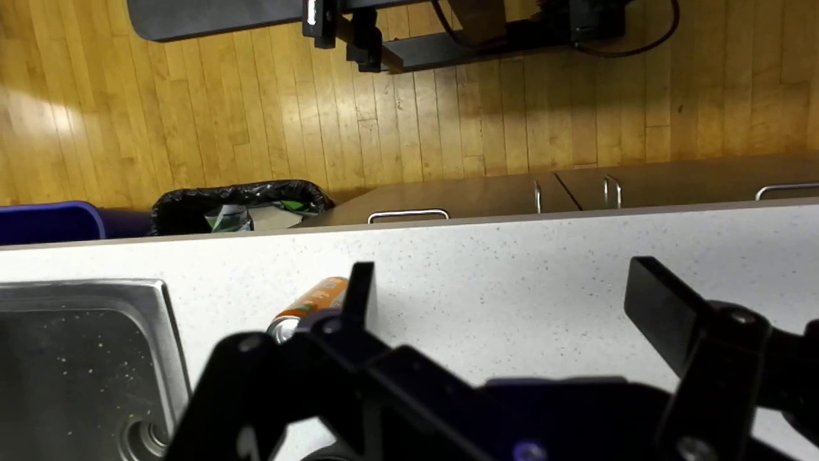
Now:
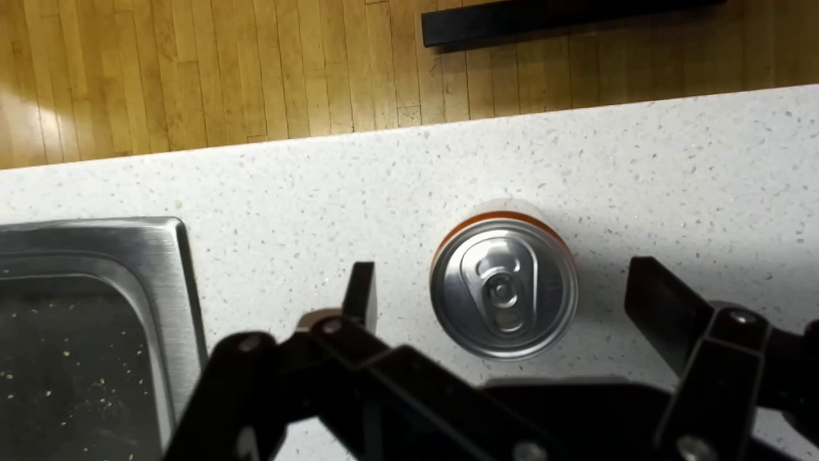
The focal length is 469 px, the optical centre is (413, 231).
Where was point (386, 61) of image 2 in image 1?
[347, 80]
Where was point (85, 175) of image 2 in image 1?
[107, 253]
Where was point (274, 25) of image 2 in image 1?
[251, 49]
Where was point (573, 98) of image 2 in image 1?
[504, 114]
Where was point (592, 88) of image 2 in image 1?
[520, 105]
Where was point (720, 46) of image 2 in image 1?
[626, 70]
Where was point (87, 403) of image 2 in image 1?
[116, 377]
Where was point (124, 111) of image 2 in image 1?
[127, 123]
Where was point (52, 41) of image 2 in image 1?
[61, 61]
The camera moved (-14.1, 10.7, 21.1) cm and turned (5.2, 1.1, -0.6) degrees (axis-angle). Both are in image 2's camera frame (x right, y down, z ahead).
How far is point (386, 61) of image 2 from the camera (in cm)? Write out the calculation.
In image 1: (347, 80)
Lens distortion: small
Without the rotation = (347, 80) rotated by (-5.2, -1.1, 0.6) degrees = (341, 125)
Parallax in y = 125 − 61 = 64 px
Pixels from centre = 125 − 231 = -106 px
Depth = (focal length × move down − pixels from centre × move ahead) ÷ parallax = (469 × 10.7 − (-106) × 21.1) ÷ 64 = (5018.3 − (-2236.6)) ÷ 64 = 7254.9 ÷ 64 = 113.4 cm
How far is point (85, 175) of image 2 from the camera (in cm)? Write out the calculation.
In image 1: (107, 253)
Lens distortion: small
Without the rotation = (107, 253) rotated by (-5.2, -1.1, 0.6) degrees = (91, 293)
Parallax in y = 293 − 175 = 118 px
Pixels from centre = 293 − 231 = 62 px
Depth = (focal length × move down − pixels from centre × move ahead) ÷ parallax = (469 × 10.7 − 62 × 21.1) ÷ 118 = (5018.3 − 1308.2) ÷ 118 = 3710.1 ÷ 118 = 31.4 cm
